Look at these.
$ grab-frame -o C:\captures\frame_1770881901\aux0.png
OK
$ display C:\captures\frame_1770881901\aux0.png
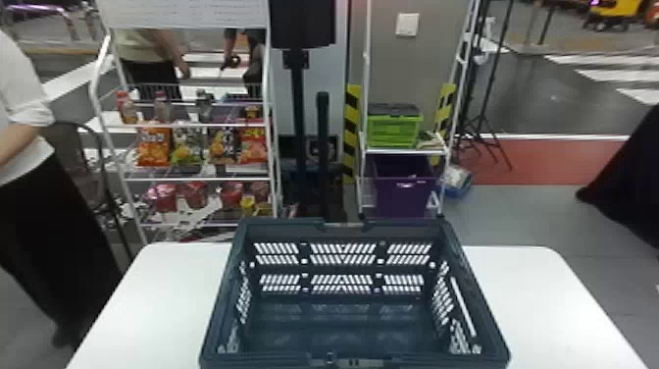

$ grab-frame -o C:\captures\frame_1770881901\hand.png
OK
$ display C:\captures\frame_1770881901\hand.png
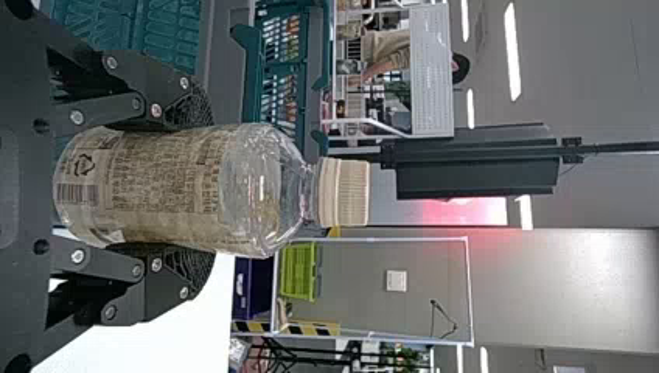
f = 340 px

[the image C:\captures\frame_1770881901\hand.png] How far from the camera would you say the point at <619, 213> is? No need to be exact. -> Roughly 2.3 m from the viewpoint.
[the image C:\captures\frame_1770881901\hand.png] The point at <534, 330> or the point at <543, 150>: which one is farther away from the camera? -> The more distant is the point at <534, 330>.
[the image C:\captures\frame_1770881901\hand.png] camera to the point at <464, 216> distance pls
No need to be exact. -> Looks like 2.2 m.
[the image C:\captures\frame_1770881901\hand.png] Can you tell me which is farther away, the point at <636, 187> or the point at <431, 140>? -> The point at <636, 187> sits farther back.
